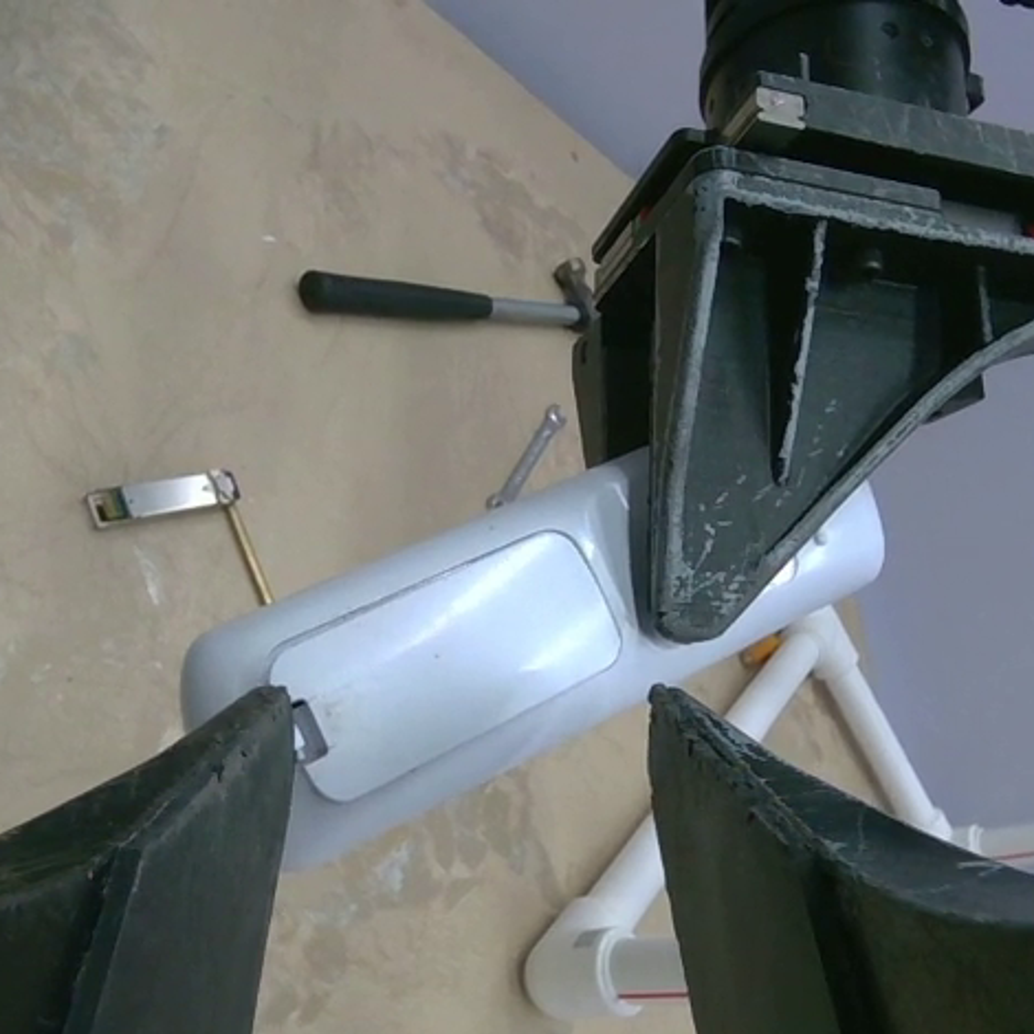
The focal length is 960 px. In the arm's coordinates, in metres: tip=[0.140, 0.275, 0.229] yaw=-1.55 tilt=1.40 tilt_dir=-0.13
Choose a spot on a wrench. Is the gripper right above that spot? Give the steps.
Wrench: pixel (548, 430)
Going straight down, the gripper lands at: (412, 734)
Error right in the picture ≈ 0.237 m
Error up in the picture ≈ 0.291 m
Picture right, in the arm's axes = (cos(yaw), sin(yaw)) = (cos(-1.55), sin(-1.55)) = (0.021, -1.000)
Picture up, in the arm's axes = (-sin(yaw), cos(yaw)) = (1.000, 0.021)
Move = error right × picture right + error up × picture up = 0.237 × (0.021, -1.000) + 0.291 × (1.000, 0.021) = (0.296, -0.231) m
Goal = tip + move = (0.140, 0.275) + (0.296, -0.231) = (0.436, 0.044) m
Distance to move = √(0.296² + (-0.231)²) = 0.375 m
Lined up (within 0.02 m)? 0.375 ≥ 0.02, so no
